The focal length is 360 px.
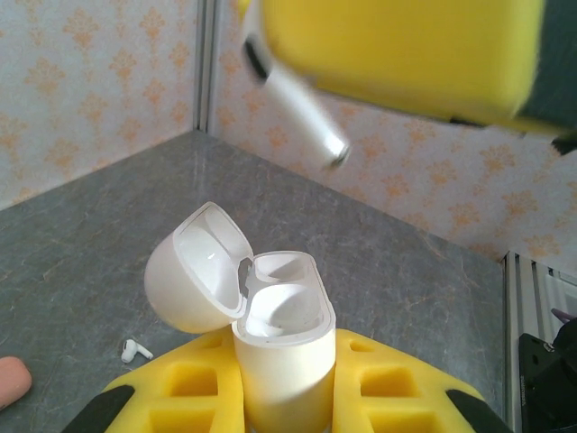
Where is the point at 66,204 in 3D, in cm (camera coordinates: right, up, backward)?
(-33.8, 2.0, -54.6)

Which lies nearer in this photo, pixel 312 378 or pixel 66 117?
pixel 312 378

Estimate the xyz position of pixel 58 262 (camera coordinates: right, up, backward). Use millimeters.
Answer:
(-294, -58, -457)

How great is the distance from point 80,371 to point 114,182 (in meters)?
0.34

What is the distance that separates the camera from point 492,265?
0.63 meters

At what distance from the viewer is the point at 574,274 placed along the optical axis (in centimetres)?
63.5

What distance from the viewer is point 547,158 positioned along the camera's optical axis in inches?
22.60

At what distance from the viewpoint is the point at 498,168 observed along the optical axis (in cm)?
61.5

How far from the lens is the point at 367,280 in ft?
1.76

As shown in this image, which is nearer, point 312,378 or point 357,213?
point 312,378

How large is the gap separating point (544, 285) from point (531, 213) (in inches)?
4.98

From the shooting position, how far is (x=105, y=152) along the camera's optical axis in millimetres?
668

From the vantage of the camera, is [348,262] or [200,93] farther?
[200,93]

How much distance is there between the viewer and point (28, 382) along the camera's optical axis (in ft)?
1.07

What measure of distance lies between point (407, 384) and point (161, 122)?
0.79 metres

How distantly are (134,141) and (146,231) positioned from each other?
274mm

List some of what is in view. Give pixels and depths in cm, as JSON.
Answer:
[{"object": "glossy white pebble-shaped charging case", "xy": [279, 370], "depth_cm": 6.2}]

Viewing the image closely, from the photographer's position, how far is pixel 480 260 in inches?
24.93
